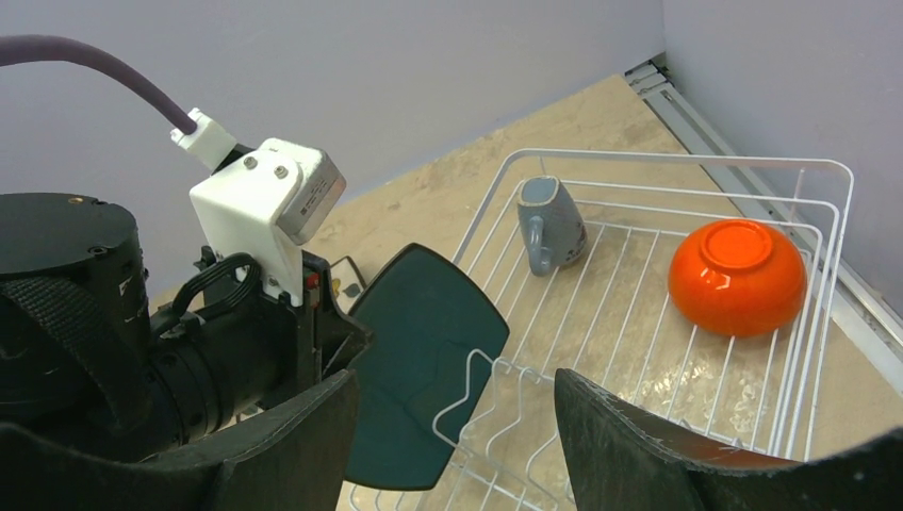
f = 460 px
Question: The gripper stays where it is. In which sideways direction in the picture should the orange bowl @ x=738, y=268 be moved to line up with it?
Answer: left

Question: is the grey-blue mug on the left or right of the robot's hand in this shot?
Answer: right

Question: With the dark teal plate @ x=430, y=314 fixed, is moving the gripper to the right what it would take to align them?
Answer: No.

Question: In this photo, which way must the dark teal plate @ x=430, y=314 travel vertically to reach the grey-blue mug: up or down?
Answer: up

